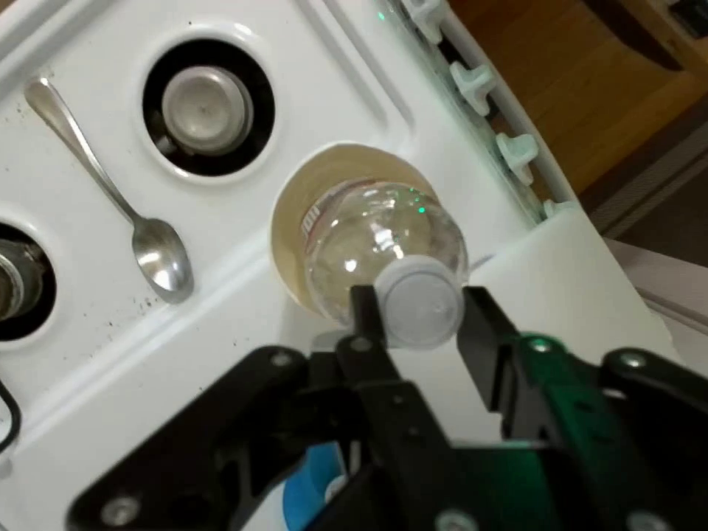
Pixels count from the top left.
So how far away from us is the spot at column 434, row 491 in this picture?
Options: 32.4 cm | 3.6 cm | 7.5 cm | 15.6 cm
7.5 cm
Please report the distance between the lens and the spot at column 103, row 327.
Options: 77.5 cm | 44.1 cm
44.1 cm
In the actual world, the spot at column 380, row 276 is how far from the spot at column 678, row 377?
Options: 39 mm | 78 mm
78 mm
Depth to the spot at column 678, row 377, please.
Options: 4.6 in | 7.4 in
4.6 in
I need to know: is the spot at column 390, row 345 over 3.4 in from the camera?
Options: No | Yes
Yes
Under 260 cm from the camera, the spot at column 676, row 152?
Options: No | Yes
Yes
